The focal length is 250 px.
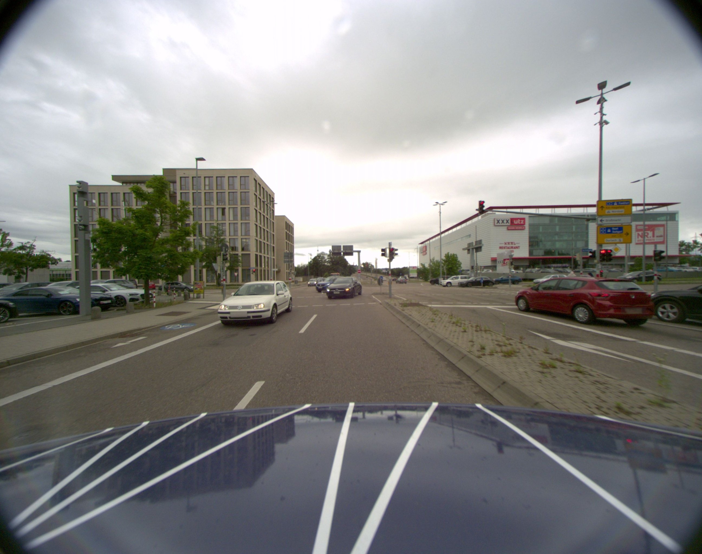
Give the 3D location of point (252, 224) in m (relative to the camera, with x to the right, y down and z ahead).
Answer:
(-22.54, -12.58, 55.85)

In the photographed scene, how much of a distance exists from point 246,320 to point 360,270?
112ft

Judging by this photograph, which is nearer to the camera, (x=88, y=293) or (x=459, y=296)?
(x=88, y=293)

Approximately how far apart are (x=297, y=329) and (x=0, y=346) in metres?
7.29

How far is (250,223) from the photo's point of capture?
5572cm

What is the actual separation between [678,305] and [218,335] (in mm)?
14611

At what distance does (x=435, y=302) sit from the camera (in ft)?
45.5

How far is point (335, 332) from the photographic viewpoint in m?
7.32

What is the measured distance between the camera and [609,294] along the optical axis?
23.3 feet

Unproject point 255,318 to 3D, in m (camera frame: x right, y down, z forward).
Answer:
(-2.98, 1.20, 7.60)

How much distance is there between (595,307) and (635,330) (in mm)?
1374

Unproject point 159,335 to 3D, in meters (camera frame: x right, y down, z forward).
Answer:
(-5.95, 1.71, 7.62)

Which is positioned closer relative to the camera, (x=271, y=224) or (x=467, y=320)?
(x=467, y=320)

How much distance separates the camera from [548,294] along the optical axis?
900 centimetres

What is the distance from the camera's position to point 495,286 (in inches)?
1134

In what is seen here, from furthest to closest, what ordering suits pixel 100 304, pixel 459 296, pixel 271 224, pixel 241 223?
pixel 271 224
pixel 241 223
pixel 459 296
pixel 100 304

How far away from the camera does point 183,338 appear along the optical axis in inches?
281

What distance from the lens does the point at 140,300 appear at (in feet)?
42.5

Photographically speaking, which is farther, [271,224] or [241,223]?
[271,224]

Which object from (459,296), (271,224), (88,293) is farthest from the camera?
(271,224)

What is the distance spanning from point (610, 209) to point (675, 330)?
12310 millimetres

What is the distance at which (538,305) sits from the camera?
9345 mm

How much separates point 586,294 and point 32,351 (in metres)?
14.9
